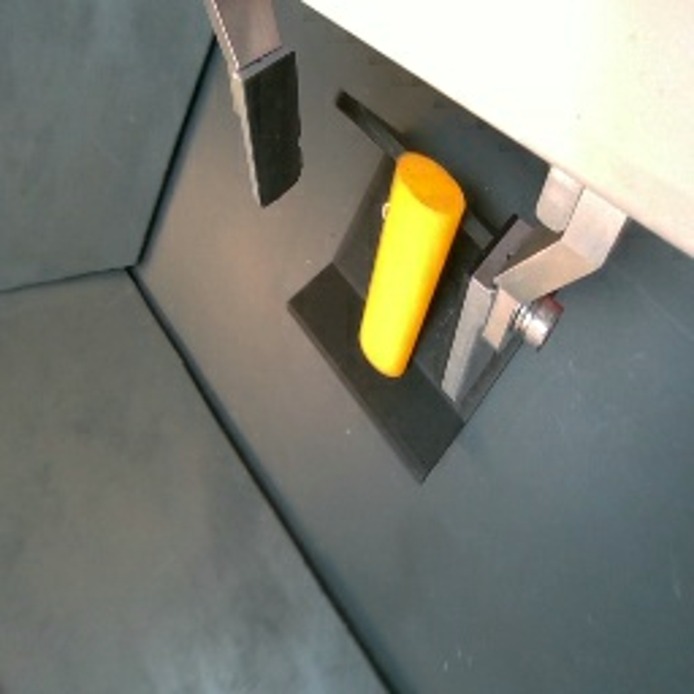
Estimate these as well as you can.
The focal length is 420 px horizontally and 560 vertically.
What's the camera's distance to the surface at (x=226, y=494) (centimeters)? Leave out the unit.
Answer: 33.8
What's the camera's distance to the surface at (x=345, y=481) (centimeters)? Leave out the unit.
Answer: 30.9
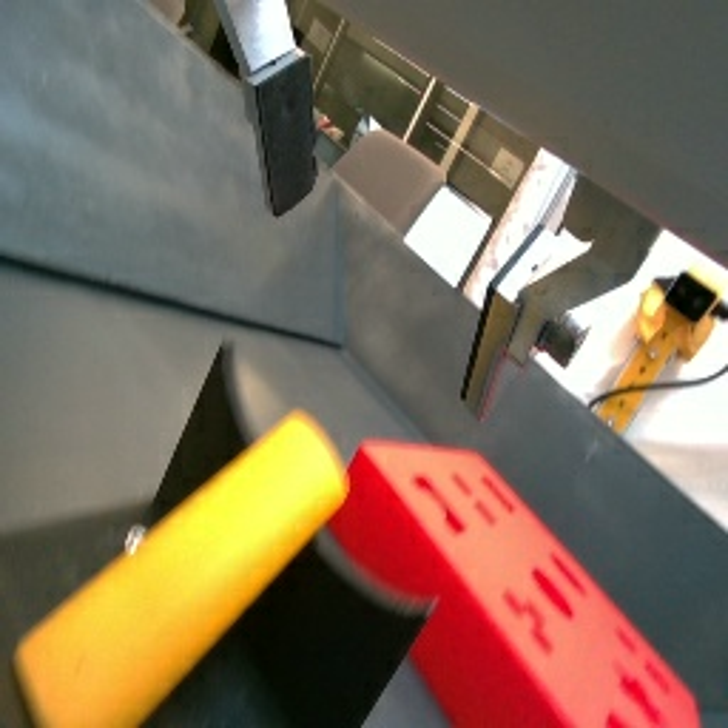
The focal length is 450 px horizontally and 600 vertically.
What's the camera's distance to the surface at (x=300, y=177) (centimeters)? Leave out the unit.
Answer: 16.3
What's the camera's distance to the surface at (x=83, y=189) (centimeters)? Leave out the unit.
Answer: 31.9
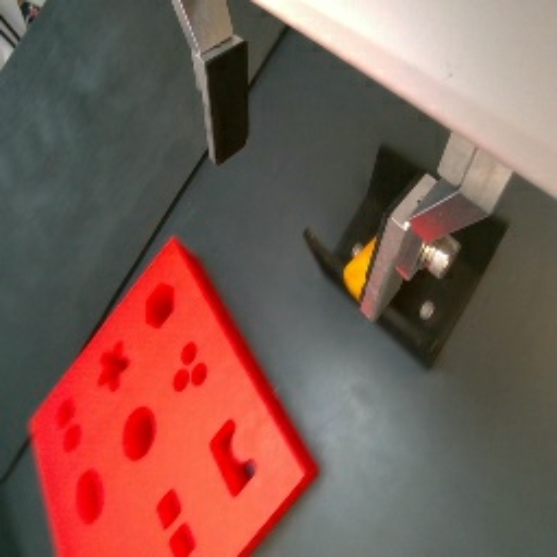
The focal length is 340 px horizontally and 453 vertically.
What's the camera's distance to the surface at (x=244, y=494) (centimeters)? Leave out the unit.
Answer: 27.4
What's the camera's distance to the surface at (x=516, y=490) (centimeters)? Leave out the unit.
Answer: 25.1
